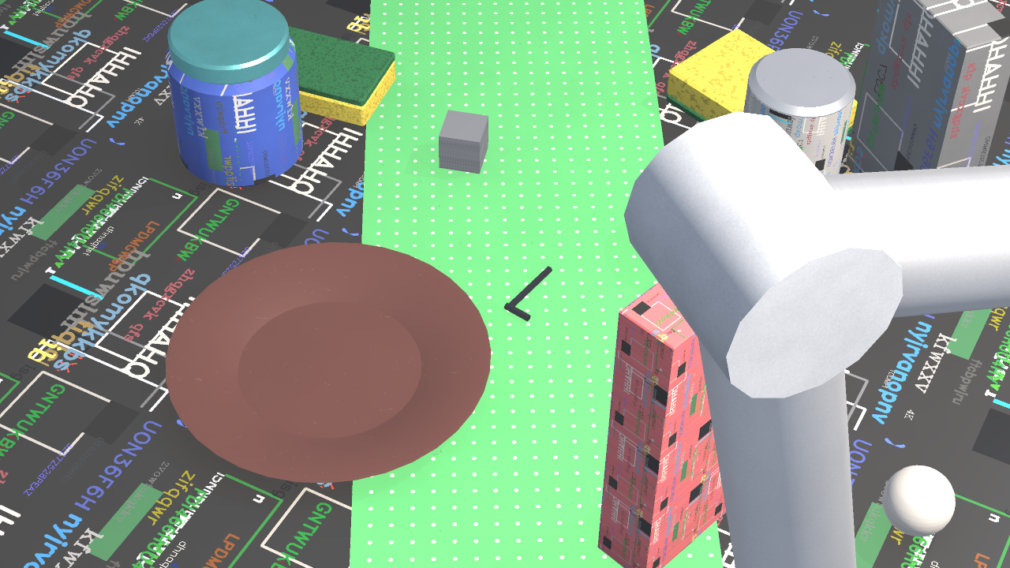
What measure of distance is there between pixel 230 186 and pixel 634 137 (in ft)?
0.921

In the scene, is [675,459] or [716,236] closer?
[716,236]

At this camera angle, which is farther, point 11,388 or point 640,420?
point 11,388

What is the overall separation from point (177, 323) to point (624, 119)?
0.352 m

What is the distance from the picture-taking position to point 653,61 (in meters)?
1.310

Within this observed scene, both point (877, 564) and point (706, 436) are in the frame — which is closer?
point (706, 436)

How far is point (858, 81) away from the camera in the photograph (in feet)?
4.258

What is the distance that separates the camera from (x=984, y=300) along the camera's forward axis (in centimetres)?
60.8

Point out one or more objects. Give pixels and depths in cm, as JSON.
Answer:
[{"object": "sponge", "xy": [341, 76], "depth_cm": 125.2}, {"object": "jar", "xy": [234, 91], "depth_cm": 114.4}]

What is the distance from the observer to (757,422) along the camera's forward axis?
62.1 cm

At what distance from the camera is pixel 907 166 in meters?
1.160

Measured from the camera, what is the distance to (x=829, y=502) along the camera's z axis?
669mm

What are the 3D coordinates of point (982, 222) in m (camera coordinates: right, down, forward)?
(0.158, -0.020, 0.593)

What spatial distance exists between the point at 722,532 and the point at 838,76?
0.297 meters

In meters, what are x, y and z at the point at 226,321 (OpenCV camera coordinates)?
(-0.172, 0.023, 1.105)

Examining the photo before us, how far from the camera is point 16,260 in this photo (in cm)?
115.5

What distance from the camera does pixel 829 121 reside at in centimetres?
109.2

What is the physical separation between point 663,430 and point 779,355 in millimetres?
328
